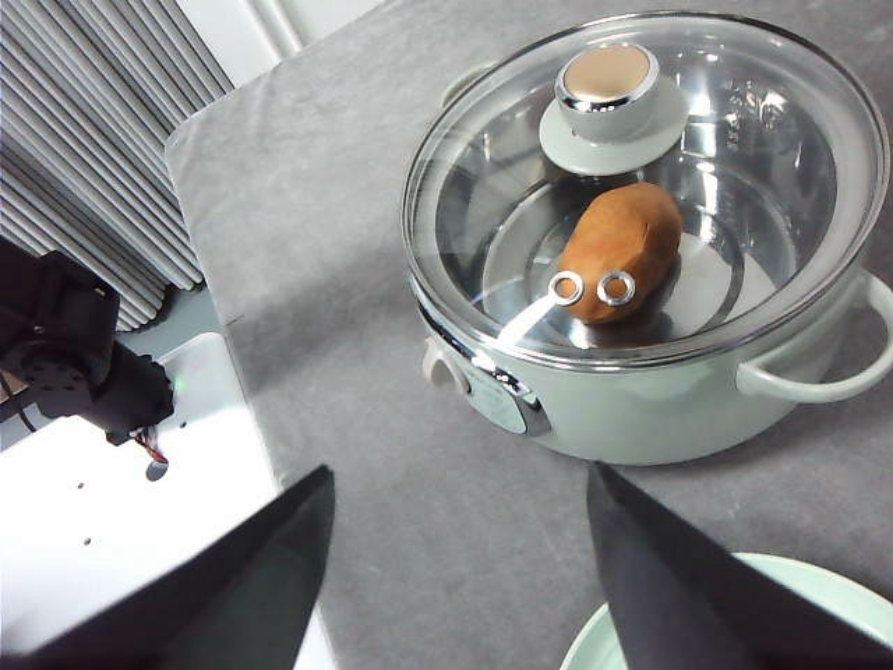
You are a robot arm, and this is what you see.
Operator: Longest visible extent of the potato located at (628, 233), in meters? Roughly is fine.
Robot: That's around 0.09 meters.
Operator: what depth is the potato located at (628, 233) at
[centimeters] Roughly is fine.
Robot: Somewhere near 35 centimeters.
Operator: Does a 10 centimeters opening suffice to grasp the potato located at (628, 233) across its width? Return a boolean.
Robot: true
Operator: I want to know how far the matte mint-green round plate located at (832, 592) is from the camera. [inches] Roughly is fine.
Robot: Roughly 12 inches from the viewpoint.
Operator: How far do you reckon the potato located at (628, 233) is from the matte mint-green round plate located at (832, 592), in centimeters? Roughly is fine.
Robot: The distance is about 20 centimeters.
